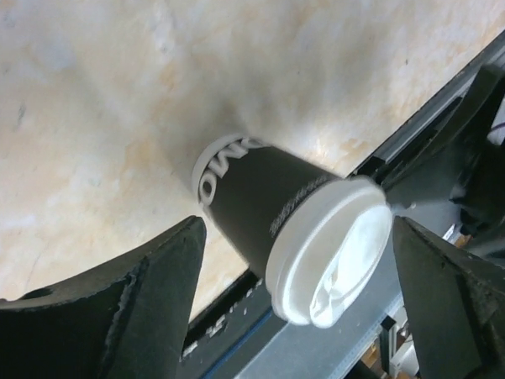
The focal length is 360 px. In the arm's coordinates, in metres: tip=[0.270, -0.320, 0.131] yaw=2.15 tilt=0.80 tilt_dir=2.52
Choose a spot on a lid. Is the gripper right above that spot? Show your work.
Lid: pixel (334, 234)
Spot straight below the gripper: (163, 130)
Error right in the image ≈ 0.026 m
Error up in the image ≈ -0.023 m
Image right, in the arm's axes = (cos(yaw), sin(yaw)) = (cos(2.15), sin(2.15)) = (-0.547, 0.837)
Image up, in the arm's axes = (-sin(yaw), cos(yaw)) = (-0.837, -0.547)
Move = error right · image right + error up · image up = 0.026 · (-0.547, 0.837) + (-0.023) · (-0.837, -0.547) = (0.005, 0.034) m
Goal = tip + move = (0.270, -0.320) + (0.005, 0.034) = (0.275, -0.286) m
Distance to move = √(0.005² + 0.034²) = 0.034 m
Lined up (within 0.02 m)? 0.034 ≥ 0.02, so no
